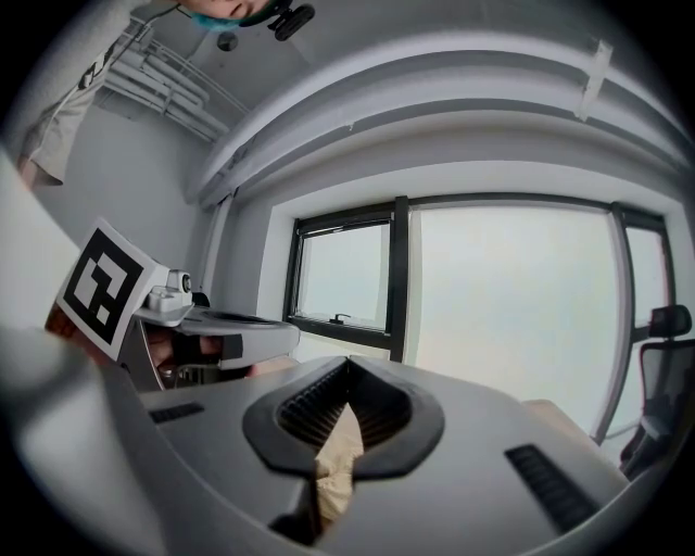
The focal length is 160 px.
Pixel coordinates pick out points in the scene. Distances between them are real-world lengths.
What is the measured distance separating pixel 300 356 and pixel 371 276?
906mm

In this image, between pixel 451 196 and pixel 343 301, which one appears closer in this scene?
pixel 451 196

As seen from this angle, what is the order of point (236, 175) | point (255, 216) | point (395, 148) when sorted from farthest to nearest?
point (255, 216), point (236, 175), point (395, 148)

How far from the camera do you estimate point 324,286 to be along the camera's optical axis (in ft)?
4.181

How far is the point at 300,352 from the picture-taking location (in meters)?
1.280

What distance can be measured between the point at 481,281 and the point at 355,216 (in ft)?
3.013

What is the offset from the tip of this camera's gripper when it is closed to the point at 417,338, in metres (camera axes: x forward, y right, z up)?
(0.801, 0.435, -0.326)

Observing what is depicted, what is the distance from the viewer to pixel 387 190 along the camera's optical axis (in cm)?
91.1

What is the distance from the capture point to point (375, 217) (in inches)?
41.80

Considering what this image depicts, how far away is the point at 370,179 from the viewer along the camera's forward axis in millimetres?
823

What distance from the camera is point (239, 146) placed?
761 millimetres

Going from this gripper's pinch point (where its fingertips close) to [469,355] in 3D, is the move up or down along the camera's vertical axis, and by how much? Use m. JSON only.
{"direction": "down", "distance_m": 0.403}

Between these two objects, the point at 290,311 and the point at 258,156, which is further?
the point at 290,311

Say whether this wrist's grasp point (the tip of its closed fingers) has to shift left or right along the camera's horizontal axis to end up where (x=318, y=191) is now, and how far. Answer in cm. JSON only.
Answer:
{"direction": "left", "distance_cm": 17.2}

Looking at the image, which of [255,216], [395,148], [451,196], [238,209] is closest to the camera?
[395,148]

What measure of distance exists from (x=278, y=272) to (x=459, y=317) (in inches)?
51.43

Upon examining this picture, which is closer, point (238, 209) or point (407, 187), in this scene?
point (407, 187)

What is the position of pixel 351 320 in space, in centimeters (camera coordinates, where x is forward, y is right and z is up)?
(112.4, 3.2, -31.9)

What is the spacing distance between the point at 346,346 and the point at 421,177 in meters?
1.141

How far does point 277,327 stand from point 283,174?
54.01 inches

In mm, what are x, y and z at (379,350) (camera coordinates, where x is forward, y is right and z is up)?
(958, 205, -467)

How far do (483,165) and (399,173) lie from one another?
0.429m

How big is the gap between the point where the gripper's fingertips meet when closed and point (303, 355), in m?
1.354

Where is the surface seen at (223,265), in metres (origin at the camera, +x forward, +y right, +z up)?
(1.447, -1.274, 0.105)

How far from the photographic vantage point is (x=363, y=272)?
1129 millimetres

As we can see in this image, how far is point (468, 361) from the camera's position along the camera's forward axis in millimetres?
741

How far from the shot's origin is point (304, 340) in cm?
126.8
